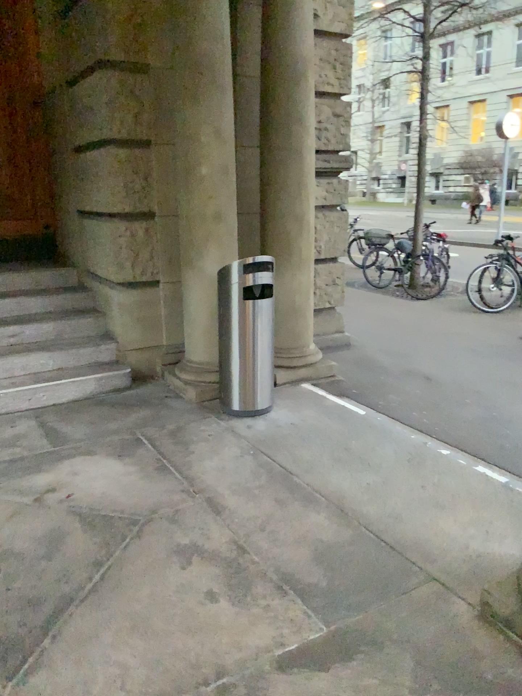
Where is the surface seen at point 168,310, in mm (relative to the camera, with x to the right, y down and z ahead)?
(-687, -229, 4344)

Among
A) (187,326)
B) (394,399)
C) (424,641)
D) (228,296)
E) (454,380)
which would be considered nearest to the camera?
(424,641)

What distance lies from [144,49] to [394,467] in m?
3.25

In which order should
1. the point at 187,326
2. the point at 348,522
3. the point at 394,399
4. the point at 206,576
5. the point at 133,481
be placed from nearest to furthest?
the point at 206,576, the point at 348,522, the point at 133,481, the point at 187,326, the point at 394,399

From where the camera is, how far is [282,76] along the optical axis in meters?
4.07

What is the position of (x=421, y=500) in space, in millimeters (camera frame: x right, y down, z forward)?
(766, 759, 2738)

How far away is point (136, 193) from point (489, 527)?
323 cm

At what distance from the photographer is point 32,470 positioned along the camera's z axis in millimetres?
3061

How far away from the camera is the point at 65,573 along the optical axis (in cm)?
223

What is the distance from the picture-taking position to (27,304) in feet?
15.6

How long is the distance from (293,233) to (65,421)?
2078mm

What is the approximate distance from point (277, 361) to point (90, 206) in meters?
1.83

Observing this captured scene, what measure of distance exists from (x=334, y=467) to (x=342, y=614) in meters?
1.11

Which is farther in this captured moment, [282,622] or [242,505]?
[242,505]

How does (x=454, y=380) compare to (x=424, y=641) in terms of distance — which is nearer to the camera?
(x=424, y=641)

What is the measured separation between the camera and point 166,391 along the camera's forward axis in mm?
4180

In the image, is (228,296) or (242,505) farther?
(228,296)

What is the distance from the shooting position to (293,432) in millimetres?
3518

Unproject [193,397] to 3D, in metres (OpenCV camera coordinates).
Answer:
(-0.46, 0.39, 4.01)

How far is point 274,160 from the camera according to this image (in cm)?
419

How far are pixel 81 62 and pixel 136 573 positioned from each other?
143 inches

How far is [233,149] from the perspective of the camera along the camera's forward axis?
393 centimetres

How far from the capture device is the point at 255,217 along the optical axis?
422 centimetres
